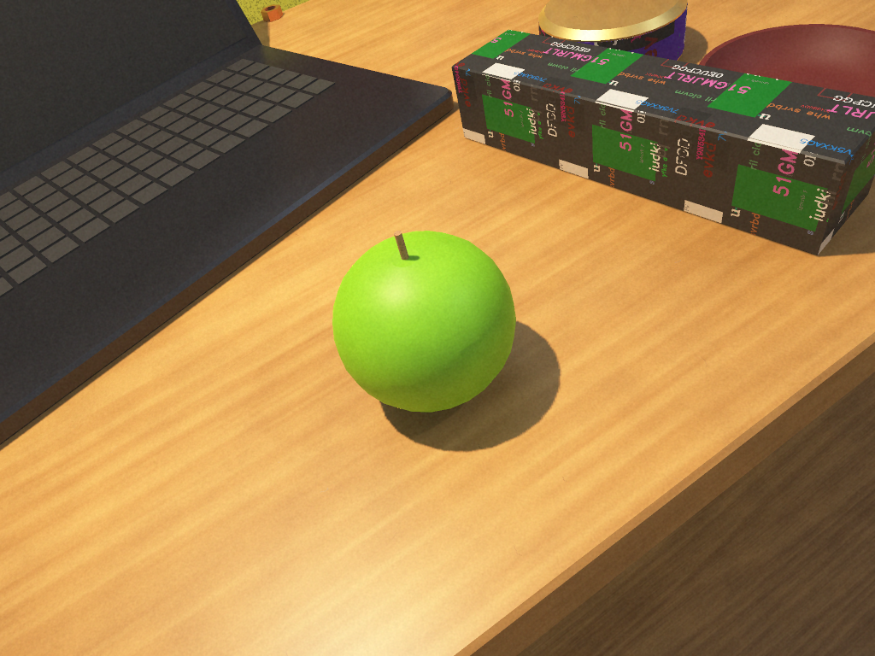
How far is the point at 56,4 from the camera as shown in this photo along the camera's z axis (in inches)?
16.47

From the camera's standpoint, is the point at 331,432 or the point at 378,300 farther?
the point at 331,432

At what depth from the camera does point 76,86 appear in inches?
16.94

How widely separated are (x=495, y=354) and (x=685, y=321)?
8.4cm

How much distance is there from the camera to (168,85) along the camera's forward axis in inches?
18.34

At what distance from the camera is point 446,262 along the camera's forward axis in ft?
0.666

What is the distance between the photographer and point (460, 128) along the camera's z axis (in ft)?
1.230

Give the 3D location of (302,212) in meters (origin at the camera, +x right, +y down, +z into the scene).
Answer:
(-0.071, -0.061, 0.335)

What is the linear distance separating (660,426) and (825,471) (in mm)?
961

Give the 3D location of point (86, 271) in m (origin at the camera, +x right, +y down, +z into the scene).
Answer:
(-0.180, -0.029, 0.326)

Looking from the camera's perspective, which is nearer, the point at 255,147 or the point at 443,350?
the point at 443,350

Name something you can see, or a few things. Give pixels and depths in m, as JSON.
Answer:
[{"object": "box", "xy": [677, 132], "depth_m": 0.262}]

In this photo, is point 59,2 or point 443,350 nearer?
point 443,350

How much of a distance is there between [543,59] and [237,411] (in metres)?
0.225

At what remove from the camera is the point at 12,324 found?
0.307 meters

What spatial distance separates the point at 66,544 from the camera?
22.8 cm

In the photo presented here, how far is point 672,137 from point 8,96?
406 millimetres

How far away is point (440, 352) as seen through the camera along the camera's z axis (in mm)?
197
